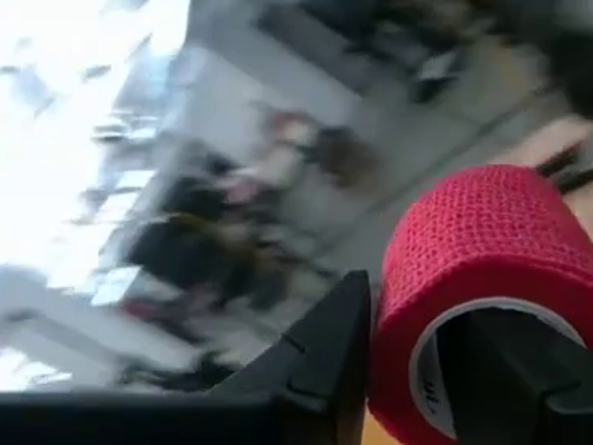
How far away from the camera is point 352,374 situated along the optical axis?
0.071m

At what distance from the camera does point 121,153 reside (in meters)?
3.877

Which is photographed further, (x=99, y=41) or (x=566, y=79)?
(x=99, y=41)

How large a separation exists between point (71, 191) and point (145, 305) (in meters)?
0.918

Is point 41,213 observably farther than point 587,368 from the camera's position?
Yes

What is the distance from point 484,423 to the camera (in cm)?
7.6

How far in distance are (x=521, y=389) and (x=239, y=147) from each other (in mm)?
4213

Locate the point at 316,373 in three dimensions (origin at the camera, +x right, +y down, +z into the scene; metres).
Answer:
(0.003, 0.018, 0.063)

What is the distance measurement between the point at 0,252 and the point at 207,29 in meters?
2.118

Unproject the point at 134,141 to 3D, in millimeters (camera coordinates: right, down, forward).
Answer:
(-1148, -588, 3895)

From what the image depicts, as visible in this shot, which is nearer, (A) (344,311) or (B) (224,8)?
(A) (344,311)

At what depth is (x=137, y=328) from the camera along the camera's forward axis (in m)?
3.652

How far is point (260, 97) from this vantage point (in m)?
4.207

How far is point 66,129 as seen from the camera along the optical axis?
12.071 feet

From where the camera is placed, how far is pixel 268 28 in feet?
13.719

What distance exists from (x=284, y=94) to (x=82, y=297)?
2.090 meters

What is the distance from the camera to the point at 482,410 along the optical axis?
0.077 m

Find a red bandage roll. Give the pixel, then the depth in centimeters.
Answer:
[487,286], 7.8 centimeters
